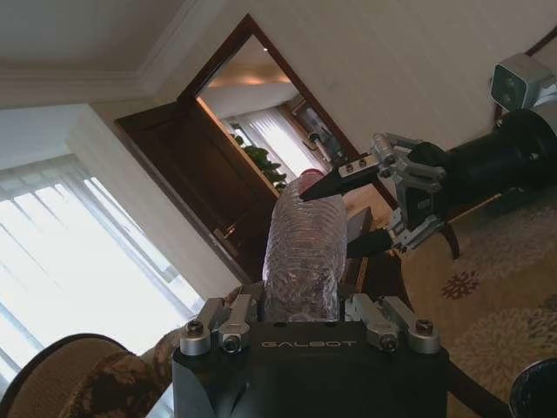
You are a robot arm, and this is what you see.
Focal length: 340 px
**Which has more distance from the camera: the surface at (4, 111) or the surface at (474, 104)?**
The surface at (474, 104)

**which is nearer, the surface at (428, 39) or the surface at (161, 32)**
The surface at (428, 39)

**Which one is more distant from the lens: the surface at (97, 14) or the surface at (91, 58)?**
The surface at (91, 58)

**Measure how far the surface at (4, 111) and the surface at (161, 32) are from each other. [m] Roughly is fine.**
About 1.3 m

